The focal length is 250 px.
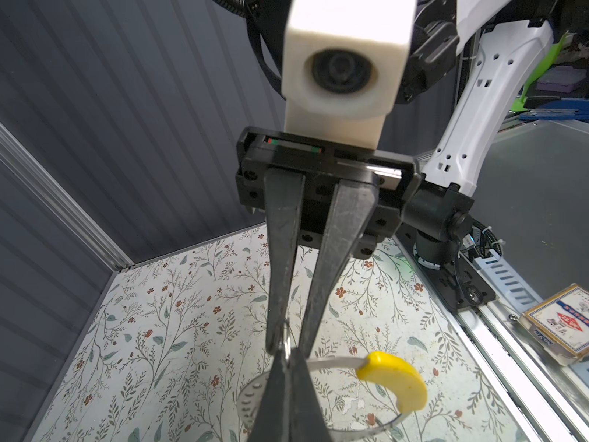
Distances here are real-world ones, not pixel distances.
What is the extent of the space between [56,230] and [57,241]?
0.03 metres

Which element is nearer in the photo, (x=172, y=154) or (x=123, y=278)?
(x=172, y=154)

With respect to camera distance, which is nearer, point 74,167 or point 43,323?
point 43,323

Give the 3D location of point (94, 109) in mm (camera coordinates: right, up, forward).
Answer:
(-423, 219, 511)

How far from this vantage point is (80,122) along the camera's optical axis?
1.706 ft

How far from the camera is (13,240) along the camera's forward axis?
0.49 metres

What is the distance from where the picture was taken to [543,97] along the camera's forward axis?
667 mm

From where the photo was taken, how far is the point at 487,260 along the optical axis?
0.43 m

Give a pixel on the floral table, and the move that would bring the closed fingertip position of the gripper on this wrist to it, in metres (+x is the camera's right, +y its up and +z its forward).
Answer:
(163,344), offset (-0.251, -0.173, 0.378)

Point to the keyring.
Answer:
(333,361)

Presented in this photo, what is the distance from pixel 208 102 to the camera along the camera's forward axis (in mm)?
533

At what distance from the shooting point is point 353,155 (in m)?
0.14

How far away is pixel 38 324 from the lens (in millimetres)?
498

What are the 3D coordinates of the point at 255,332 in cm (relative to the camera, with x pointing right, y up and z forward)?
(-7.0, -18.6, 44.3)

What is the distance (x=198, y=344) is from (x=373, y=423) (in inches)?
12.27

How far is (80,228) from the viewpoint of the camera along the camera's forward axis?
2.090 ft

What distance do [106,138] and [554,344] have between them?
833 millimetres

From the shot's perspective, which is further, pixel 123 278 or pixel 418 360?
pixel 123 278

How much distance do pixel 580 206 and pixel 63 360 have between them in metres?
1.06
